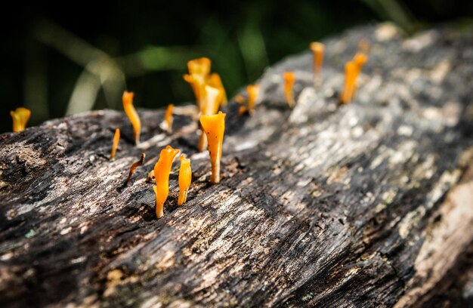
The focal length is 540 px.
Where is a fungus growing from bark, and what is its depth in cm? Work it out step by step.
Pixel: (214, 140)
Edges: (213, 115), (216, 183)
Apparent size = sqrt((216 - 213)^2 + (183 - 115)^2) = 68 px
Physical size: about 1.3 cm
Distance = focal length * physical size / apparent size = 540 * 1.3 / 68 = 10.3 cm
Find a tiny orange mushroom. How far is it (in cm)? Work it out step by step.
Pixel: (163, 177)
Edges: (157, 217), (168, 146)
Apparent size = sqrt((168 - 157)^2 + (217 - 146)^2) = 72 px
Physical size: about 1.3 cm
Distance = focal length * physical size / apparent size = 540 * 1.3 / 72 = 9.8 cm
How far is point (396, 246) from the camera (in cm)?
11.4
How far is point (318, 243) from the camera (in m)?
0.106
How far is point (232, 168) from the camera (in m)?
0.117
